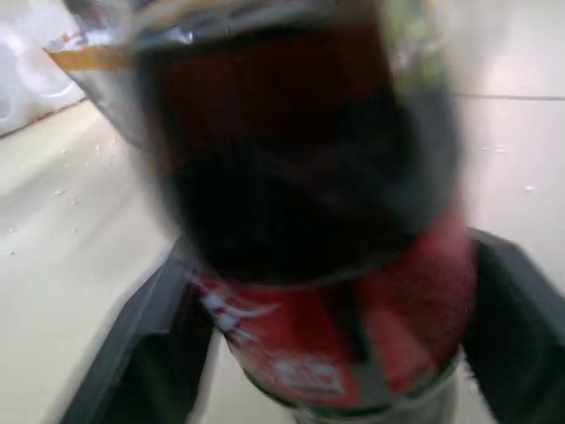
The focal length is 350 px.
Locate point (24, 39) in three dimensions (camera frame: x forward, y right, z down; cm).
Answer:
(43.5, -32.1, -21.7)

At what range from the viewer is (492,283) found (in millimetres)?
65

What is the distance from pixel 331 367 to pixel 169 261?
0.038 metres

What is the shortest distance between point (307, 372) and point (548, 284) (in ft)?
0.150

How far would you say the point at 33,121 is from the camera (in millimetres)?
483

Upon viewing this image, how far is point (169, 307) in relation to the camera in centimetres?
6.3

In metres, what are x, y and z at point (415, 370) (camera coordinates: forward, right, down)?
(0.060, 0.024, 0.028)

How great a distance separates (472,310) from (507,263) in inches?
0.45

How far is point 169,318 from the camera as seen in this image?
6.1 centimetres

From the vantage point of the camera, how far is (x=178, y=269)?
7.0 centimetres

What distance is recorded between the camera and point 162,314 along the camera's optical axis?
0.201ft

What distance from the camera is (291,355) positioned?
2.32 inches

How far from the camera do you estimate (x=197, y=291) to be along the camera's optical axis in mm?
69

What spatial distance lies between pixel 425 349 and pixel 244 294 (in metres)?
0.033

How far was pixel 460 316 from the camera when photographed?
0.062 metres

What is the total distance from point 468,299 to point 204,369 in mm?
54

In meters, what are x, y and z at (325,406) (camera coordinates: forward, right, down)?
(0.062, 0.008, 0.035)
